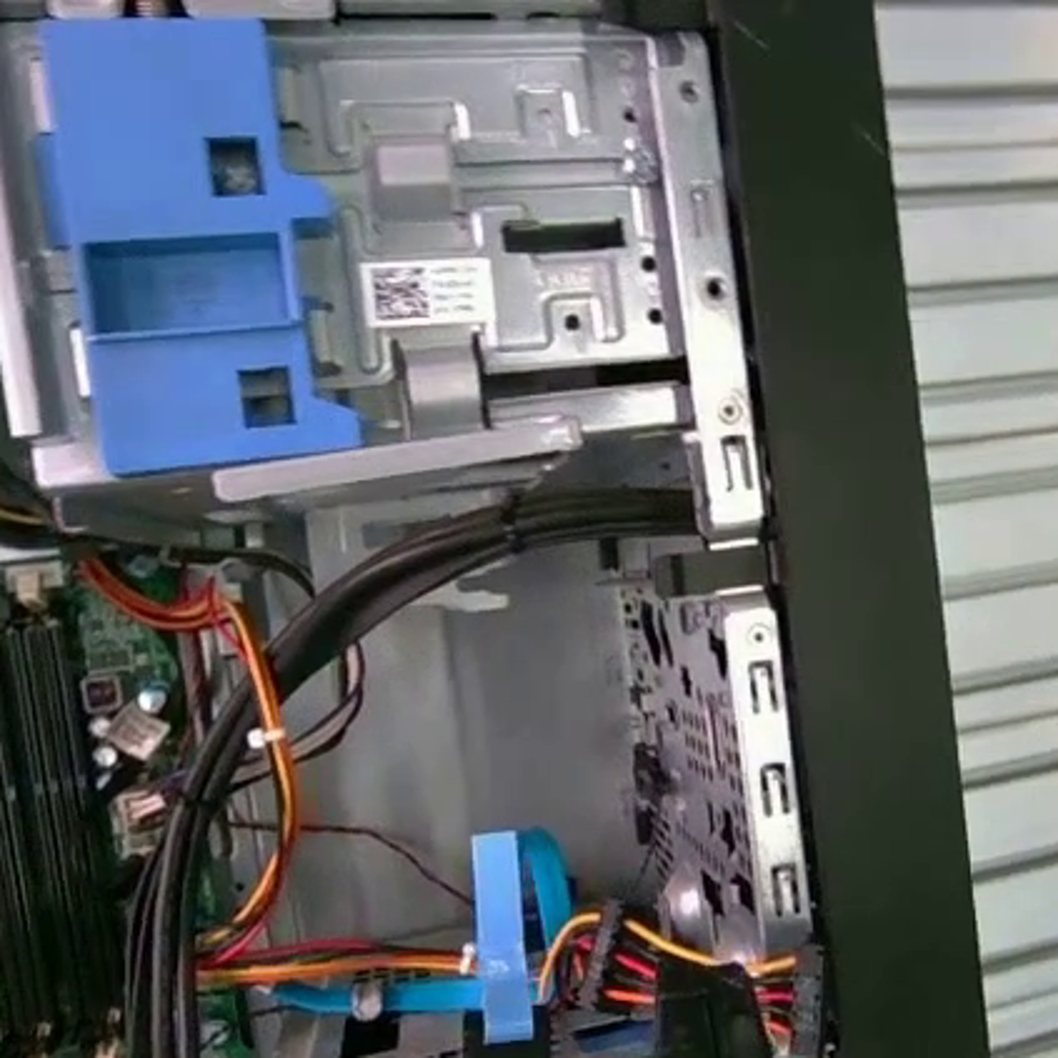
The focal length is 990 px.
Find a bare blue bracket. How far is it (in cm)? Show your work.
Pixel: (178, 251)
Edge pixels: (71, 253), (326, 216)
Size in pixels = sqrt((326 - 71)^2 + (253 - 216)^2) = 258 px
True size ≈ 4.5 cm
Distance = focal length * true size / size in pixels = 990 * 4.5 / 258 = 17.3 cm
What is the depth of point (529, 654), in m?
0.364
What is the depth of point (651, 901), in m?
0.368
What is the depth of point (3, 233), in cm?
17.5
